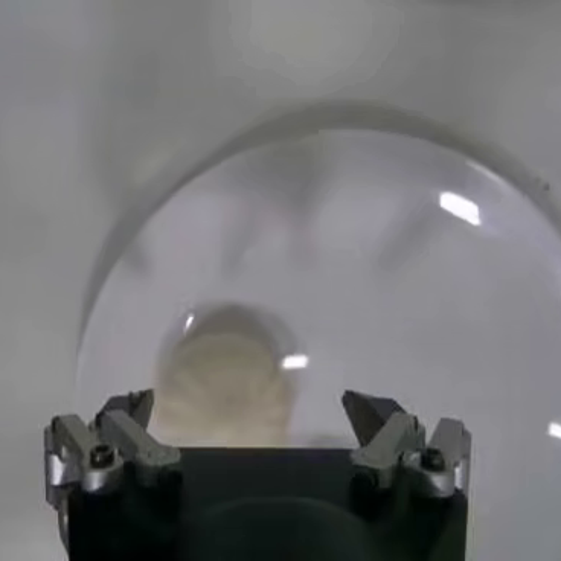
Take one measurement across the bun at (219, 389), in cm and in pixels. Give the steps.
Physical span ≈ 8.5 cm
Edge pixels: (156, 389), (293, 389)
Apparent span = 293 - 156 = 137 px
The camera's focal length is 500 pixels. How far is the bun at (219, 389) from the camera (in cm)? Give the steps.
Distance from the camera = focal length * physical span / apparent span = 500 * 8.5 / 137 = 31.0 cm
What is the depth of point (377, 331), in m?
0.310
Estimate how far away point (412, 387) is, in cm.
31.3
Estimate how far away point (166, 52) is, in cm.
29.9
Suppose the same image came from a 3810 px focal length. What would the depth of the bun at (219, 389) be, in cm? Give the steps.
Distance from the camera = focal length * physical span / apparent span = 3810 * 8.5 / 137 = 236.4 cm
